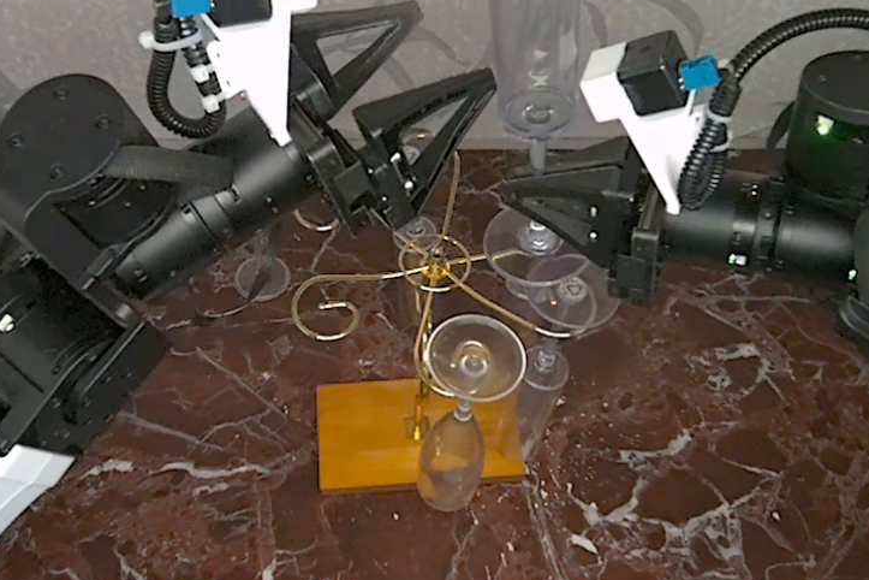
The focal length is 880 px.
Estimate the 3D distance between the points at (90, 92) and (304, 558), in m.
0.64
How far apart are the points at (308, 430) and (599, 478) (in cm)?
31.3
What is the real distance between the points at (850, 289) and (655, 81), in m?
0.14
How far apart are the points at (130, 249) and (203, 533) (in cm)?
56.7
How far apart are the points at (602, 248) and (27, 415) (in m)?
0.32
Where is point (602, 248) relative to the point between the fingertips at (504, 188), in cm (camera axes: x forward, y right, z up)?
-2.9, 5.4, -3.6
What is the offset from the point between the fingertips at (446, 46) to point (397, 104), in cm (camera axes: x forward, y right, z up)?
-5.6, -2.7, -3.8
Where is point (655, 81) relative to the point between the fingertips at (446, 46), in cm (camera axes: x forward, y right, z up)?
-3.5, 9.9, -2.4
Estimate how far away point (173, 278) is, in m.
0.43
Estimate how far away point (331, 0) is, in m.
1.10
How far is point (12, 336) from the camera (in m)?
0.40
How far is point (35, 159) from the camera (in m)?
0.36
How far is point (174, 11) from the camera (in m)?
0.38
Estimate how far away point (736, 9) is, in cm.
112.0
